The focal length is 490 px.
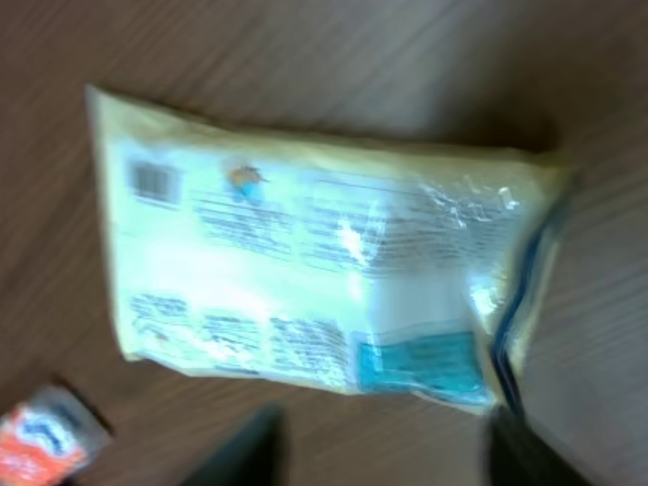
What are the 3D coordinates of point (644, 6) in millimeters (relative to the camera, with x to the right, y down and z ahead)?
(117, -87, 167)

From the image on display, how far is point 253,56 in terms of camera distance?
0.217 meters

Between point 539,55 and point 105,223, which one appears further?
point 105,223

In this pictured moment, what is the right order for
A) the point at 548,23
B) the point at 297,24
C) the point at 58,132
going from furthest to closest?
the point at 58,132 > the point at 297,24 > the point at 548,23

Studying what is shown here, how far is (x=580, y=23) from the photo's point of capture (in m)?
0.175

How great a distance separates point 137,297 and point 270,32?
13.8 centimetres

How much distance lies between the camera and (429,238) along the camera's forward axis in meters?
0.189

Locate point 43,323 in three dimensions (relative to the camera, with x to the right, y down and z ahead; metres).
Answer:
(-0.168, 0.049, 0.316)

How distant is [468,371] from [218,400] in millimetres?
164

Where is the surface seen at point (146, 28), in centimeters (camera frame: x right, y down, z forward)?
(-7.7, -9.4, 22.6)

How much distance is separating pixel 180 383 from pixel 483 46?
0.249 metres

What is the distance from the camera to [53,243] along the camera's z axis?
0.947 feet

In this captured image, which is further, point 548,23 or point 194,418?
point 194,418

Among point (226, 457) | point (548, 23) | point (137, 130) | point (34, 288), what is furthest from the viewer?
point (34, 288)

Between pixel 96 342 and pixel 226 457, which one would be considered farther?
pixel 96 342

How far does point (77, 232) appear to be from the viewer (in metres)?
0.281

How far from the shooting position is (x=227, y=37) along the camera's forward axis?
216 millimetres

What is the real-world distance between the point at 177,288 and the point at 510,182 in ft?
0.502

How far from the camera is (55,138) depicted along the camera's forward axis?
0.857 feet

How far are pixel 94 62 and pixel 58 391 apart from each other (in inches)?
8.14

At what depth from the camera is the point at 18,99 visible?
0.846 feet

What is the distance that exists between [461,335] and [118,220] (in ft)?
0.530

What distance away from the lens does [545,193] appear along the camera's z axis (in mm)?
182
